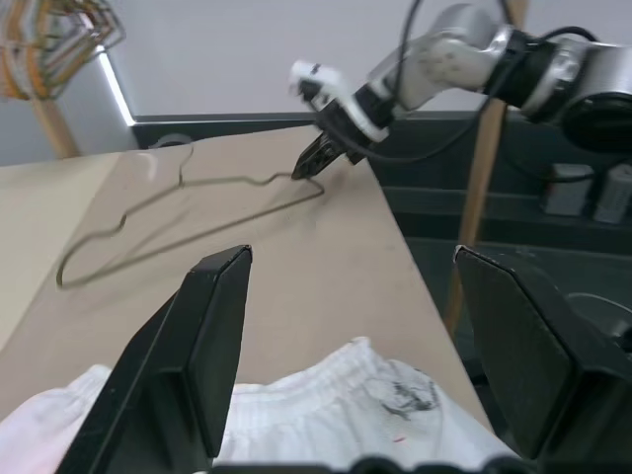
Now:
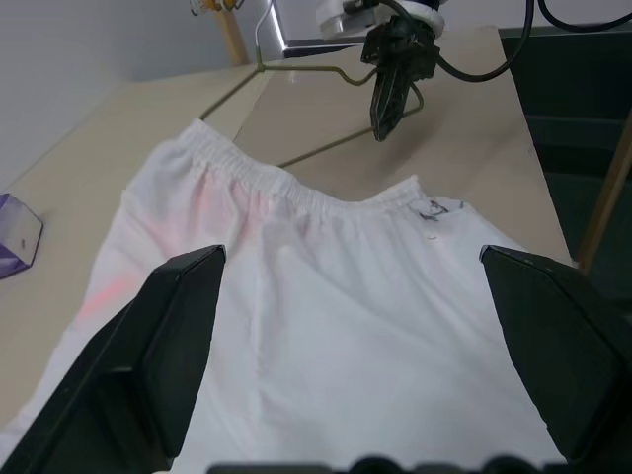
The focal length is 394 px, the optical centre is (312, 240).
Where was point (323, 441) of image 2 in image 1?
out of view
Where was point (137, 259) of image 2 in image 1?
out of view
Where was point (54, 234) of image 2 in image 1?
out of view
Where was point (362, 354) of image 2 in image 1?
out of view
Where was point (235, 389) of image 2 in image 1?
out of view
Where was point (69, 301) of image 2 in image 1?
out of view
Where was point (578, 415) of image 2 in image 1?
on the gripper
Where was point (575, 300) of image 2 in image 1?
on the gripper
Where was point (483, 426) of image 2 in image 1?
out of view
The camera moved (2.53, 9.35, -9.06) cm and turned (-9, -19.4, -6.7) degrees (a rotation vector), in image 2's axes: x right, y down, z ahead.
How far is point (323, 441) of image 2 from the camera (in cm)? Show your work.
Same point in image 1: out of view, so can't triangulate
Estimated depth ≈ 22.6 cm
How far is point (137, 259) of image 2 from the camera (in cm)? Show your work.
Same point in image 1: out of view, so can't triangulate
Estimated depth ≈ 38.5 cm
